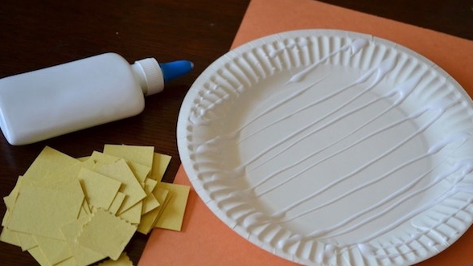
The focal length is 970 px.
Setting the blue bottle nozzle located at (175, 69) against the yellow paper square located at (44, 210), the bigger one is the yellow paper square.
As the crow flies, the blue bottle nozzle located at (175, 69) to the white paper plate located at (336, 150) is 13 cm.
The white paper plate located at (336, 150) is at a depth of 72 cm.
